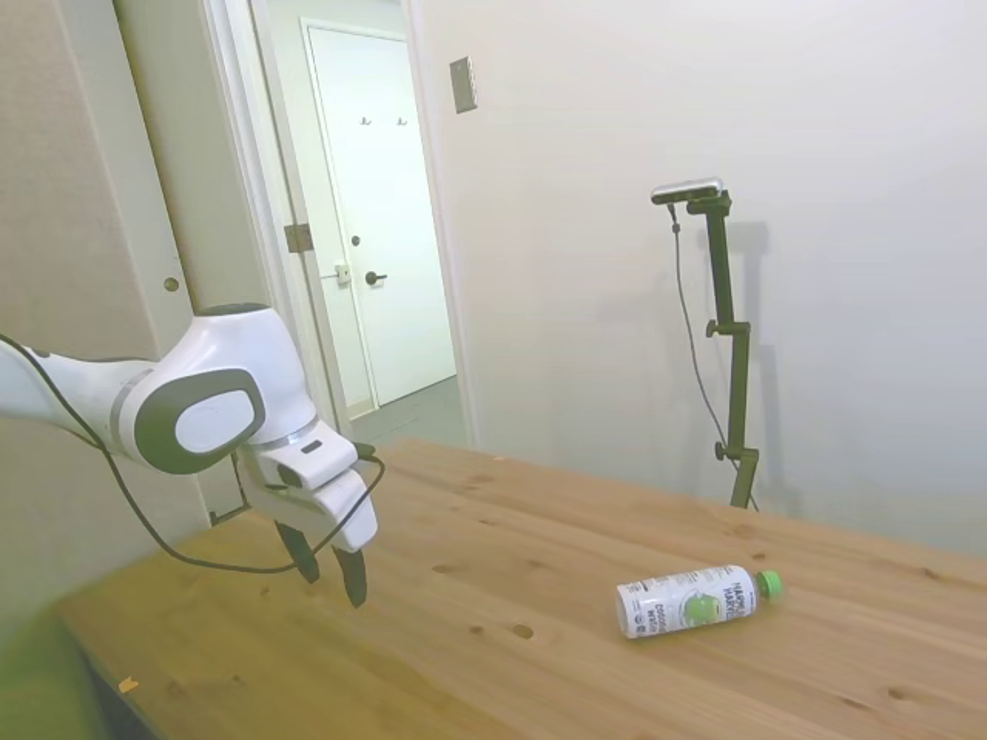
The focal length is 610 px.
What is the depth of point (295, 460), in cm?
59.2
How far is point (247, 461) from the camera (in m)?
0.614
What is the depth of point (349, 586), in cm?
66.4
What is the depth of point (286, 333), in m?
0.604
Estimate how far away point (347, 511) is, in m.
0.598
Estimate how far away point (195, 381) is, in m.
0.523
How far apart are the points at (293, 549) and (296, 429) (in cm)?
18.7
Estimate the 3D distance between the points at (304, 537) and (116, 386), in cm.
27.9
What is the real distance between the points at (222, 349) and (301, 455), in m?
0.126
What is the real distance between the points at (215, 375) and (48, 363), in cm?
14.6
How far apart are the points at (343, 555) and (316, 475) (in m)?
0.115
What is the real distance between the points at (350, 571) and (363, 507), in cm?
9.6
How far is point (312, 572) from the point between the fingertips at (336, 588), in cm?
4.2
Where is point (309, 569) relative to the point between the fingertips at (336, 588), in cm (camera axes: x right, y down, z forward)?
-3.8, -1.6, 1.6
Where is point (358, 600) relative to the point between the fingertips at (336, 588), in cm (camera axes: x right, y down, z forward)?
3.3, 0.2, -3.4
